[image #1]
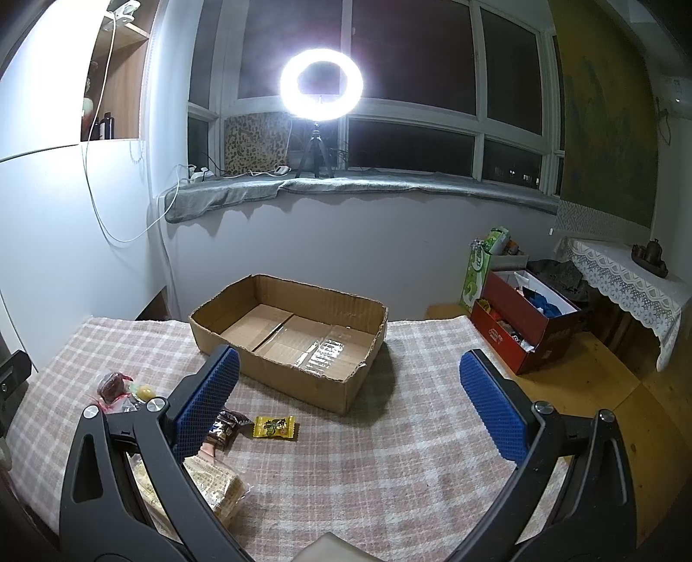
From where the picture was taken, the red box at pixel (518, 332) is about 65.8cm away.
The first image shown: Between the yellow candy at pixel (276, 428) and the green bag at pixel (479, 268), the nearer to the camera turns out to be the yellow candy.
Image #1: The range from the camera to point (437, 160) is 147.6cm.
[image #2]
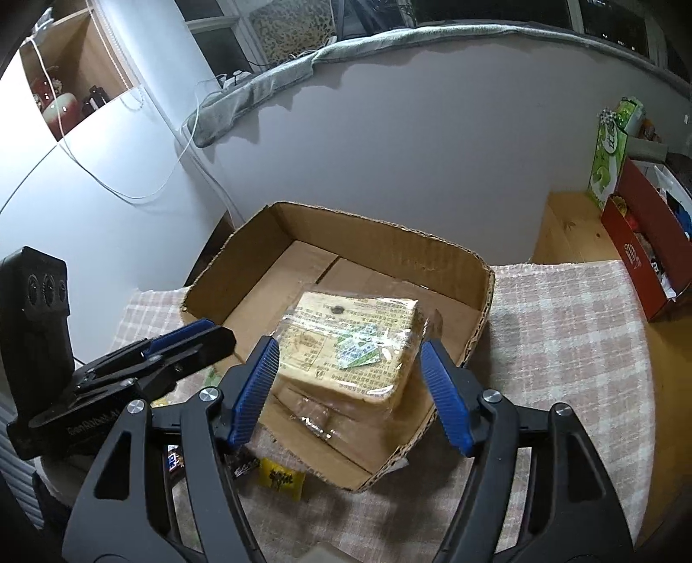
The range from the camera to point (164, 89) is 48.3cm.
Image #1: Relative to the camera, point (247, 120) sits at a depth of 119.3cm.
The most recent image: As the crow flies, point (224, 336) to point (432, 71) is 56.1cm.
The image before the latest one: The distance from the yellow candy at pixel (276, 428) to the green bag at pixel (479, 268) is 82.1cm.
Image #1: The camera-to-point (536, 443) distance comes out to 4.8cm.
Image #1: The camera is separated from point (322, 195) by 76.1cm.
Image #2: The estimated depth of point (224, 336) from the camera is 13.5cm.
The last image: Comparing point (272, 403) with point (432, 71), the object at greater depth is point (432, 71).
